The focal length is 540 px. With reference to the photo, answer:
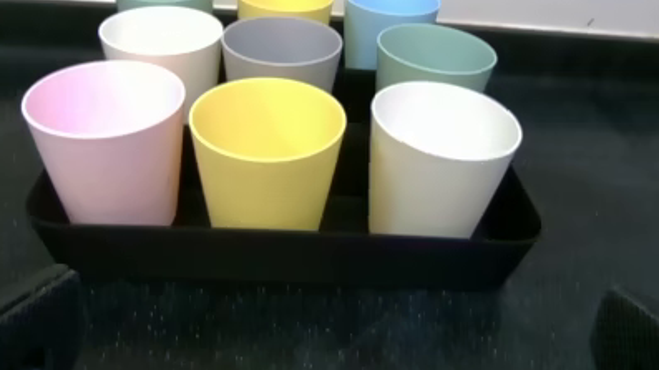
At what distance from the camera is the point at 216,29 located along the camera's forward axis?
350 millimetres

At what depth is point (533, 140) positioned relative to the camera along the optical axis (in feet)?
1.569

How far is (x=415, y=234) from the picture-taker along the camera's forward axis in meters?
0.291

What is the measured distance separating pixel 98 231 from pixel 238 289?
8.1 cm

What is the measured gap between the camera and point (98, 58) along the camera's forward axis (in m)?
0.505

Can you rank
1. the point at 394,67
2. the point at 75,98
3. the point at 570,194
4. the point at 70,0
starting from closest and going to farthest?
the point at 75,98 → the point at 394,67 → the point at 570,194 → the point at 70,0

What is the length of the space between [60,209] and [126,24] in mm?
135

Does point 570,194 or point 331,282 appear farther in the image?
point 570,194

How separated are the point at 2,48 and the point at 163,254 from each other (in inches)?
14.54

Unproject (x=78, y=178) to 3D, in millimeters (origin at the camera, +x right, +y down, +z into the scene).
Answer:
(-119, -3, 252)

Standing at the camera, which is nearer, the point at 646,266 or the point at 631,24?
the point at 646,266

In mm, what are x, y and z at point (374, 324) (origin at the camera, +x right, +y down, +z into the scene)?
(23, 73, 290)

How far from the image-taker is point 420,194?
0.272 metres

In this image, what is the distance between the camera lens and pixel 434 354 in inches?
10.96

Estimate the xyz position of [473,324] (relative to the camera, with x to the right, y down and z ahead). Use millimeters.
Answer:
(77, 74, 298)

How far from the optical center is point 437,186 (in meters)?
0.267

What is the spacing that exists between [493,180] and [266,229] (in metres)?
0.117

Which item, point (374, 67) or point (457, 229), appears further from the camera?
point (374, 67)

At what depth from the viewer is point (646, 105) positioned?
555 millimetres

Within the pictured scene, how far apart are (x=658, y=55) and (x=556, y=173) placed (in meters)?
0.214

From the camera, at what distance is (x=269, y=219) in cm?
27.5

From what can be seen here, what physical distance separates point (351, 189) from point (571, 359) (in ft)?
0.525

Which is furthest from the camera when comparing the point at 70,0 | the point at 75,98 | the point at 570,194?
the point at 70,0
